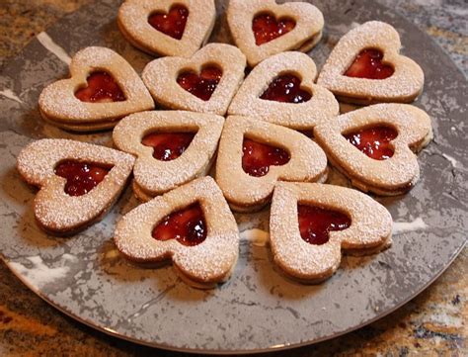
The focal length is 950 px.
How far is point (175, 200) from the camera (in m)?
0.50
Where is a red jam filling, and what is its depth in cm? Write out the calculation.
Pixel: (80, 176)
Endpoints: (55, 174), (104, 176)
Size in the image = √((104 − 55)² + (176 − 174)²) = 49 px
True size ≈ 2.6 cm
Distance = focal length × true size ÷ size in the image = 950 × 2.6 ÷ 49 = 50.4 cm
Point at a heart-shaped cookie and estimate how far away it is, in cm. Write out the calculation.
Pixel: (184, 232)
Endpoints: (117, 224), (238, 240)
Size in the image = √((238 − 117)² + (240 − 224)²) = 122 px
True size ≈ 6.3 cm
Distance = focal length × true size ÷ size in the image = 950 × 6.3 ÷ 122 = 49.1 cm
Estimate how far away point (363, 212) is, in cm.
49.2
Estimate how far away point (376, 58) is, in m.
0.57
